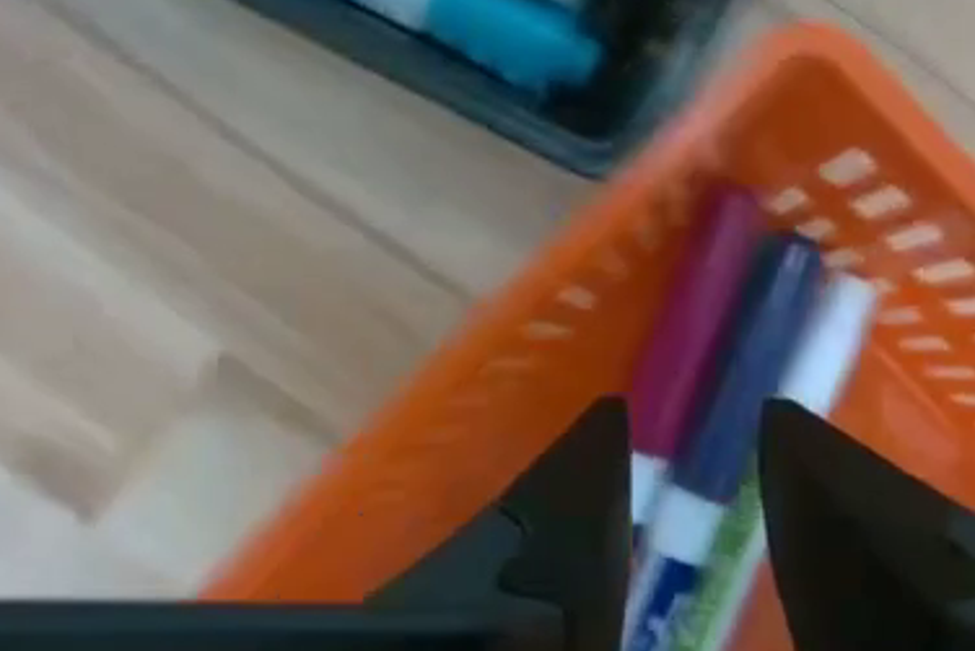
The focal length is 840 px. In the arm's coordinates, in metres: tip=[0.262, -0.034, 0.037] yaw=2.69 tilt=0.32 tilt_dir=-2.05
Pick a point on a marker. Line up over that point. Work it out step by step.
Marker: at (691, 566)
Spot straight below the gripper: (680, 393)
Offset right in the image ≈ 0.001 m
Offset up in the image ≈ -0.028 m
Image right, in the arm's axes = (cos(yaw), sin(yaw)) = (cos(2.69), sin(2.69)) = (-0.900, 0.436)
Image up, in the arm's axes = (-sin(yaw), cos(yaw)) = (-0.436, -0.900)
Move = offset right * image right + offset up * image up = 0.001 * (-0.900, 0.436) + (-0.028) * (-0.436, -0.900) = (0.011, 0.026) m
Target = tip + move = (0.262, -0.034) + (0.011, 0.026) = (0.273, -0.008) m
Distance to move = sqrt(0.011^2 + 0.026^2) = 0.028 m
Lined up before moving (within 0.02 m)? 0.028 >= 0.02, so no
